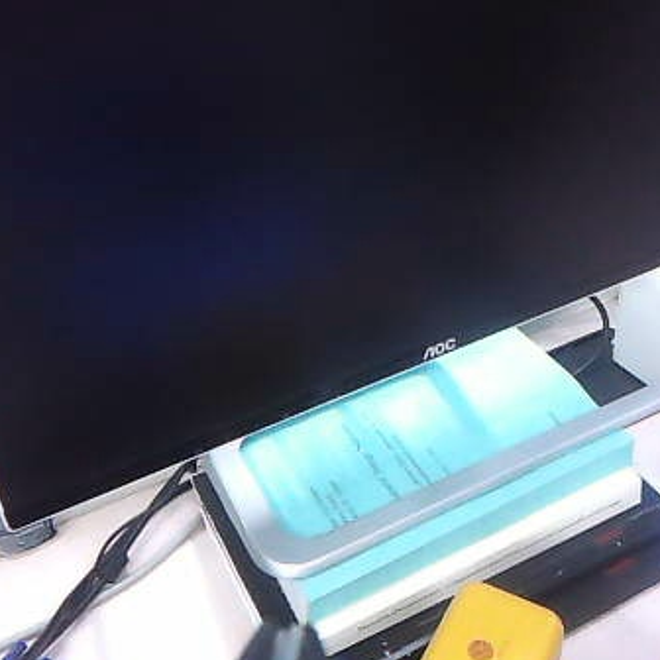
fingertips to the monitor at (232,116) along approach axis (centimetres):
33.5
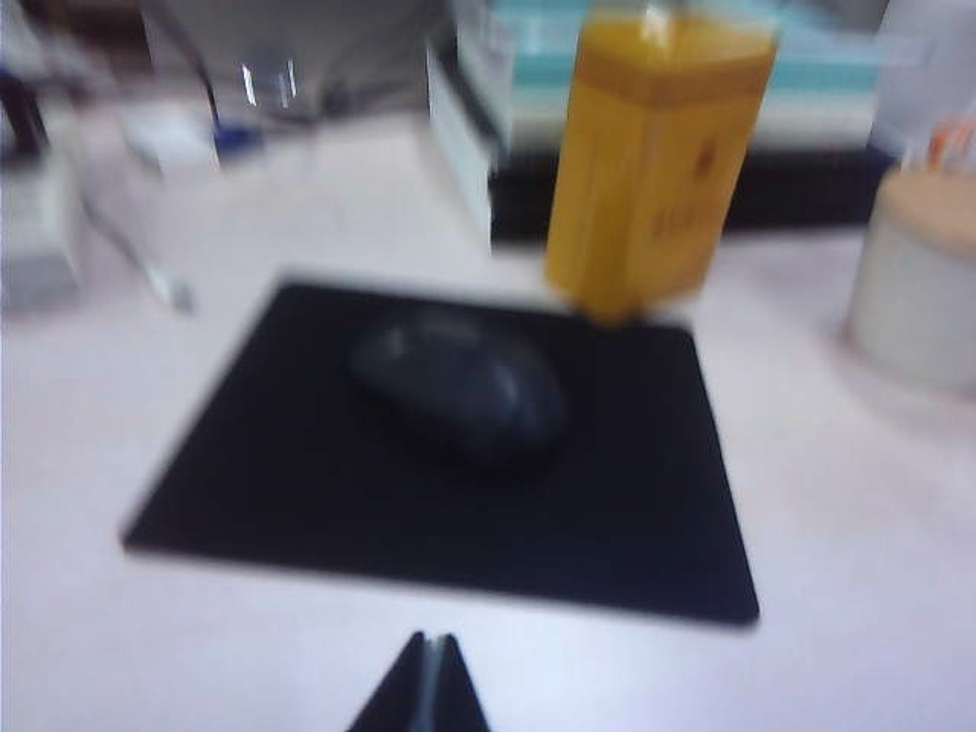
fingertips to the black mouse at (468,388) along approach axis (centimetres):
16.7
